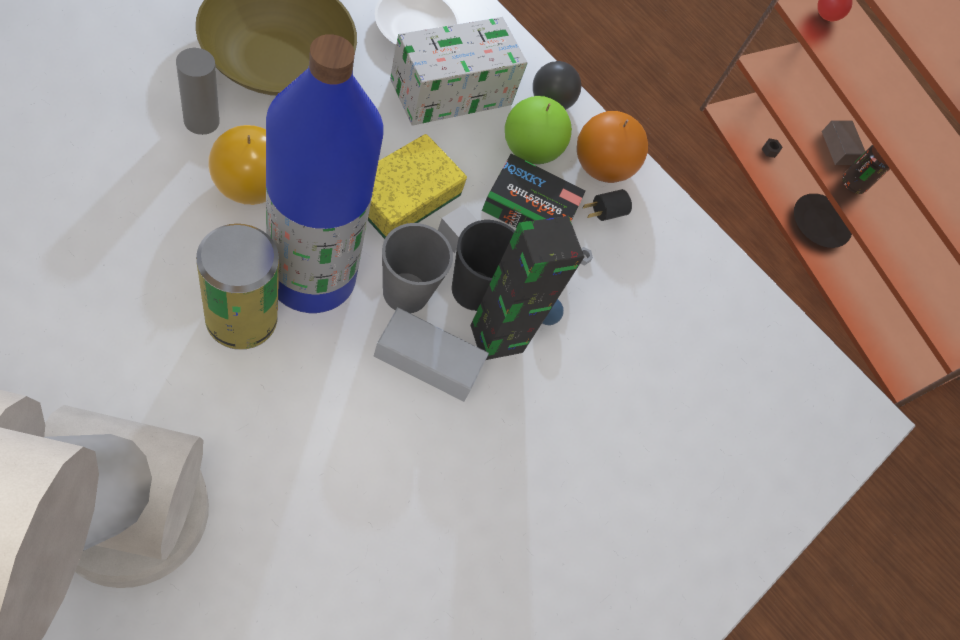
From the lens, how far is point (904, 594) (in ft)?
5.360

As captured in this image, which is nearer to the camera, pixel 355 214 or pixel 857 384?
pixel 355 214

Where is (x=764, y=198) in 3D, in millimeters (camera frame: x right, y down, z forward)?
(654, -280, 1982)

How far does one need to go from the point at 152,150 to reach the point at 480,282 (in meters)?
0.368

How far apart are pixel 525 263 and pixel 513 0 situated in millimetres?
1588

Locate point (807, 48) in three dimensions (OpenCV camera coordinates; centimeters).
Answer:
(66.3, -55.0, 174.4)

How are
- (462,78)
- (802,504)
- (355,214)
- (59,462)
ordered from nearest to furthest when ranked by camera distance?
(59,462) < (355,214) < (802,504) < (462,78)

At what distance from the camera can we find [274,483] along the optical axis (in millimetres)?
756

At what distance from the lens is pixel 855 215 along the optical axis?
1789mm

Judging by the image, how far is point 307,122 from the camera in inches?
24.08

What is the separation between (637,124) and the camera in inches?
37.16

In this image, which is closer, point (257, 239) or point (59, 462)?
point (59, 462)

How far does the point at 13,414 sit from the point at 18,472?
0.070 metres

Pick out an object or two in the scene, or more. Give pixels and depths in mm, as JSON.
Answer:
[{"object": "ball", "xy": [558, 83], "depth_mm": 970}, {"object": "block", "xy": [430, 354], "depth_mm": 806}]

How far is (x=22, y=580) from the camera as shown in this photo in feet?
1.093

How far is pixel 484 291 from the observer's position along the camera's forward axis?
2.710ft

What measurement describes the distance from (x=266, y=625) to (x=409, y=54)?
579mm

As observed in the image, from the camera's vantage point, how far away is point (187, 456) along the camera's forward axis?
2.019 feet
